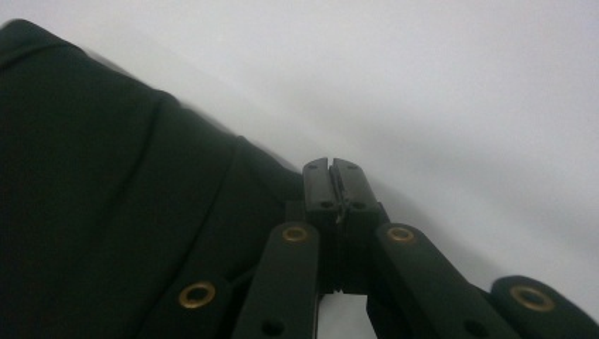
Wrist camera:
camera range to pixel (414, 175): 4.9 in
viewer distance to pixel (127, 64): 6.7 in
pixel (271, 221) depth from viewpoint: 3.9 in
